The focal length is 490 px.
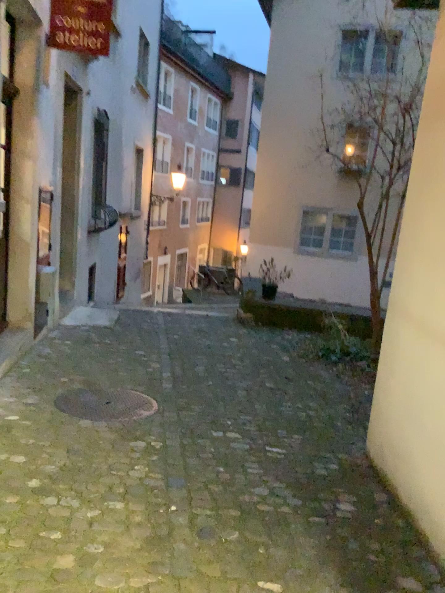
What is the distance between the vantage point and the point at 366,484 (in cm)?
276

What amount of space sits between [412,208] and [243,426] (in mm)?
1811

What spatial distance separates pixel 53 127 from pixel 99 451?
3.41 meters

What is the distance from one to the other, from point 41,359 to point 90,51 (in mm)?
2527

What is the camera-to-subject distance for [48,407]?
10.6 feet

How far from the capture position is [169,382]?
4.22 metres

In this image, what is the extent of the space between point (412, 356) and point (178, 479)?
1357mm

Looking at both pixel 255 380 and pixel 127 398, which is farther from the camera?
pixel 255 380

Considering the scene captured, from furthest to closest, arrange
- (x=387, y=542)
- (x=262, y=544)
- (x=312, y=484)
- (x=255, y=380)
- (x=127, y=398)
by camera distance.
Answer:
(x=255, y=380) > (x=127, y=398) > (x=312, y=484) > (x=387, y=542) > (x=262, y=544)

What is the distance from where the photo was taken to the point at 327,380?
4.89 meters

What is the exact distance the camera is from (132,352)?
4.71 m

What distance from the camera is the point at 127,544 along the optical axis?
6.46ft

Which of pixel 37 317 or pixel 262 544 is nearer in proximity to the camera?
pixel 262 544

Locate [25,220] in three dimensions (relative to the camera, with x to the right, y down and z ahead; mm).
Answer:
(-1777, -634, 4441)

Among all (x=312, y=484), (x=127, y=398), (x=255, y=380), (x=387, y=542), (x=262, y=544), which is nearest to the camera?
(x=262, y=544)

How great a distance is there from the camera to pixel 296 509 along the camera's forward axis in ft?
7.83

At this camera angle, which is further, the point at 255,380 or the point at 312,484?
the point at 255,380

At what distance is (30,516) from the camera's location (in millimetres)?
2072

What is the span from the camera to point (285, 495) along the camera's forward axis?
98.7 inches

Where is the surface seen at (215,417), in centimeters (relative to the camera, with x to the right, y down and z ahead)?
(-4, 91, 350)

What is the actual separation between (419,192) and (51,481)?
226 centimetres

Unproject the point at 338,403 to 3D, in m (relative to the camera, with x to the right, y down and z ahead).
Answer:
(0.98, 0.95, 4.10)

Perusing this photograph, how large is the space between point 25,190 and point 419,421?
3702mm
